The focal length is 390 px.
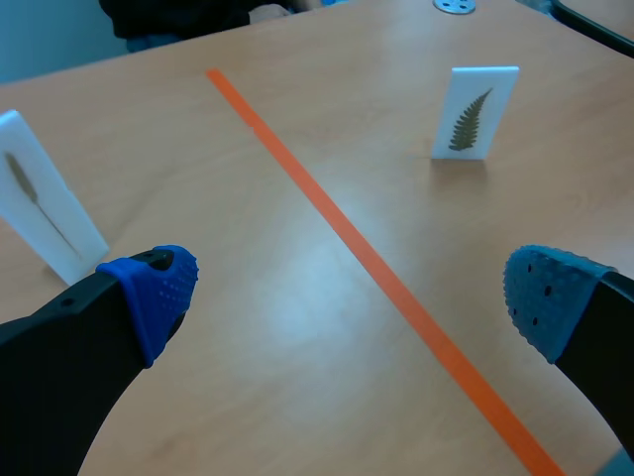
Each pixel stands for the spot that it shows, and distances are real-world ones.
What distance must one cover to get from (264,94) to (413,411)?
1.344 ft

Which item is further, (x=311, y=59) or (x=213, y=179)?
(x=311, y=59)

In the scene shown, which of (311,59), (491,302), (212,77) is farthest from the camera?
(311,59)

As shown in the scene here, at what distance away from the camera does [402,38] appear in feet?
1.98

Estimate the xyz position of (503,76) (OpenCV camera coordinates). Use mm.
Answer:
(180, -166, 378)

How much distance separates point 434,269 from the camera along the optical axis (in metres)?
0.36

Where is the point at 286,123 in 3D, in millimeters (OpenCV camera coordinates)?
(-41, -148, 471)

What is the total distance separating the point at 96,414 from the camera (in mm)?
79

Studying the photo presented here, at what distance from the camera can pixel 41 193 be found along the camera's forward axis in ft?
0.90

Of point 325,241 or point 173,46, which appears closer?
point 325,241

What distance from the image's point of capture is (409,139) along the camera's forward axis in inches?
18.29

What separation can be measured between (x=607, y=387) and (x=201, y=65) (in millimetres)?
577

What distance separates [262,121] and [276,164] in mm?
77

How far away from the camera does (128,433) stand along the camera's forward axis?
0.886ft

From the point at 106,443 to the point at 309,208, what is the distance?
0.26 meters

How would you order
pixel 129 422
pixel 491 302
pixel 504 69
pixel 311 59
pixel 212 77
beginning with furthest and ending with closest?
pixel 311 59, pixel 212 77, pixel 504 69, pixel 491 302, pixel 129 422

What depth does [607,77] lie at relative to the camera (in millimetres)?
560

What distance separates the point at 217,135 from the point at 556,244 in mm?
382

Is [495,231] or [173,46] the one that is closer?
[495,231]

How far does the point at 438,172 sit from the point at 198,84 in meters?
0.33

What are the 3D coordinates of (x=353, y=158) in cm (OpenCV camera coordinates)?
(3.7, -9.9, 44.1)

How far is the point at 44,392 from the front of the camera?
0.215ft

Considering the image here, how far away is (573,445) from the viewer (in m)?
0.28
